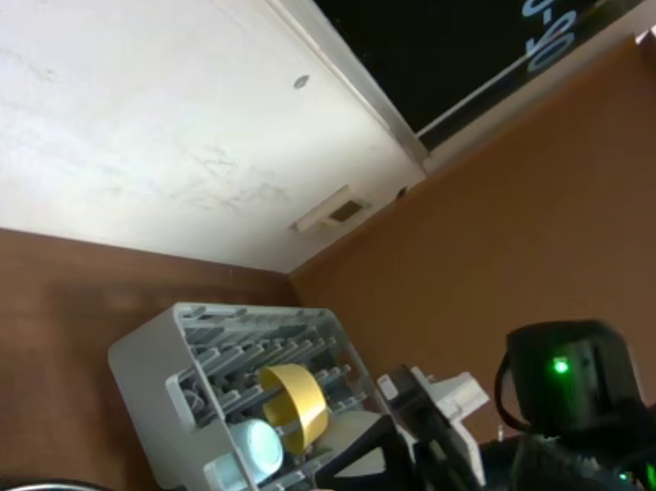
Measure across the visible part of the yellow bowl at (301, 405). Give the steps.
Actual size: about 10.5 cm
Opposite edges: (275, 366), (313, 442)
Apparent size = sqrt((313 - 275)^2 + (442 - 366)^2) = 85 px
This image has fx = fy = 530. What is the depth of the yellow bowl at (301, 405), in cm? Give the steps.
Distance from the camera = focal length * actual size / apparent size = 530 * 10.5 / 85 = 65.5 cm
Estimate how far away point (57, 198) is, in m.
0.582
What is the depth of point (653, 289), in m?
0.854
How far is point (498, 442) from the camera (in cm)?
37.0
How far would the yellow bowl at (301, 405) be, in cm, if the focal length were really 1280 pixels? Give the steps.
Distance from the camera = focal length * actual size / apparent size = 1280 * 10.5 / 85 = 158.1 cm
